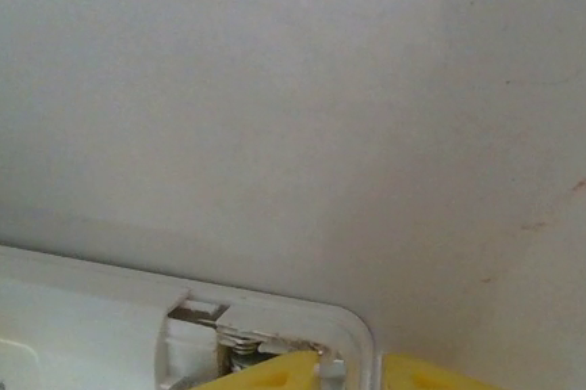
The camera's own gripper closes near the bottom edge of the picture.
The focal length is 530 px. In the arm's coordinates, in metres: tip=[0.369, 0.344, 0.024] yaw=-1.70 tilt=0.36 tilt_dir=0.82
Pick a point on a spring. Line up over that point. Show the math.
Spring: at (246, 345)
Where the gripper would land: (351, 377)
Gap right in the picture ≈ -0.017 m
Gap up in the picture ≈ 0.007 m
Picture right, in the arm's axes = (cos(yaw), sin(yaw)) = (cos(-1.70), sin(-1.70)) = (-0.129, -0.992)
Picture up, in the arm's axes = (-sin(yaw), cos(yaw)) = (0.992, -0.129)
Move = gap right · picture right + gap up · picture up = -0.017 · (-0.129, -0.992) + 0.007 · (0.992, -0.129) = (0.009, 0.016) m
New position = tip + move = (0.369, 0.344) + (0.009, 0.016) = (0.378, 0.360) m
Distance to move = √(0.009² + 0.016²) = 0.018 m
Lined up before the move (within 0.02 m)? 0.018 < 0.02, so yes
